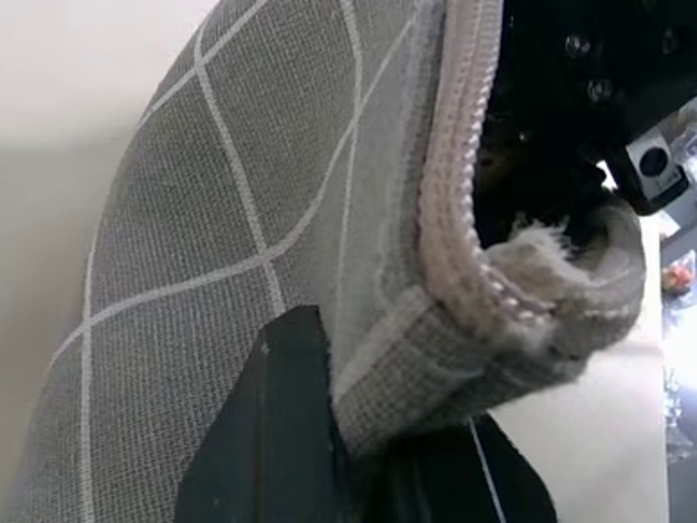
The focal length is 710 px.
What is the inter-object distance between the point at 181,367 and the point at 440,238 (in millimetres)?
60

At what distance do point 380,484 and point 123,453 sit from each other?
5.0 centimetres

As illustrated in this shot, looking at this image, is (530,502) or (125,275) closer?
(530,502)

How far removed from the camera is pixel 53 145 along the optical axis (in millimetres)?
215

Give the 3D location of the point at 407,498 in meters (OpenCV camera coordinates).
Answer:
(0.005, 0.021, 0.062)

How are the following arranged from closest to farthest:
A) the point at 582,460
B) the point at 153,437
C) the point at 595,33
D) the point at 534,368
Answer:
the point at 534,368 → the point at 153,437 → the point at 595,33 → the point at 582,460

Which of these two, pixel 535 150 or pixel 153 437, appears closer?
pixel 153 437

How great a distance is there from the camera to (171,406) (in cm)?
10.3

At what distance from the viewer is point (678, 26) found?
0.137 m

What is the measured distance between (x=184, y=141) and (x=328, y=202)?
0.040 metres

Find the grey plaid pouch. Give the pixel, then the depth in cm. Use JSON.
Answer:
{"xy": [245, 300], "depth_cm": 11.3}

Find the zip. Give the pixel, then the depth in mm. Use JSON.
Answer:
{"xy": [463, 174], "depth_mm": 67}

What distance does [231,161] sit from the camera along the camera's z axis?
5.04 inches

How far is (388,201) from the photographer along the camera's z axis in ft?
0.221

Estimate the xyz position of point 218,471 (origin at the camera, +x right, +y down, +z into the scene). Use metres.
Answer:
(-0.012, 0.019, 0.062)

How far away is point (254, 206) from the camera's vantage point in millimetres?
123

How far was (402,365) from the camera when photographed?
0.062 m

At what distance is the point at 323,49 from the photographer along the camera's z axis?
118mm
